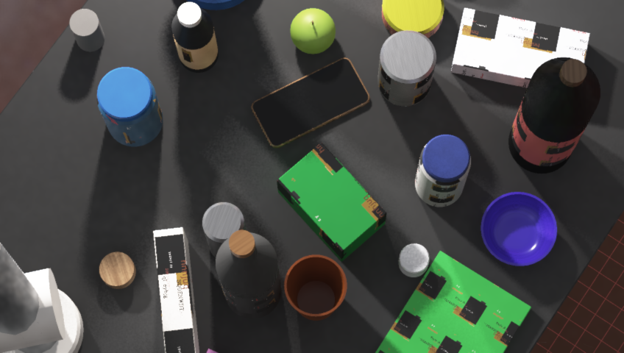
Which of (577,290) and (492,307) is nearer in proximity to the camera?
(492,307)

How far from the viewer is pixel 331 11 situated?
2.29m

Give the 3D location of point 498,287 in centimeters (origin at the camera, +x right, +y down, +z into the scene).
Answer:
(24.7, 14.8, 217.3)

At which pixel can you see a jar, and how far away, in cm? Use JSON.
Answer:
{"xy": [129, 107], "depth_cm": 211.8}

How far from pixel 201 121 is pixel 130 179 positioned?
0.411ft

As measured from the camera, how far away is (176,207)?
7.269 feet

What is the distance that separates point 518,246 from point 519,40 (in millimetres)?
282

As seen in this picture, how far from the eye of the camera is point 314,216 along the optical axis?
214.3 centimetres

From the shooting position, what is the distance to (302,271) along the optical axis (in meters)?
2.13

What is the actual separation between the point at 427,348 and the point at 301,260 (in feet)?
0.70

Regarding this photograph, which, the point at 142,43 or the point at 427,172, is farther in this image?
the point at 142,43

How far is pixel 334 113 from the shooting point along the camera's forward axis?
223.9 cm

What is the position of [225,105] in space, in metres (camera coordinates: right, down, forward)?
(-0.119, -0.098, 2.251)

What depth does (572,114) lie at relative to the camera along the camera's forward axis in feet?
6.51

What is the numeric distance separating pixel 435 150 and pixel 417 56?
0.14 metres

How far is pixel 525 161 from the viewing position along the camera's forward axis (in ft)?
7.20

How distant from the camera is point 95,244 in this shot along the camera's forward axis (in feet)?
7.23

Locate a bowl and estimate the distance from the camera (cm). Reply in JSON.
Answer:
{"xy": [519, 229], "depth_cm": 220.0}

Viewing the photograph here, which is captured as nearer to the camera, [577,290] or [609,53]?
[609,53]
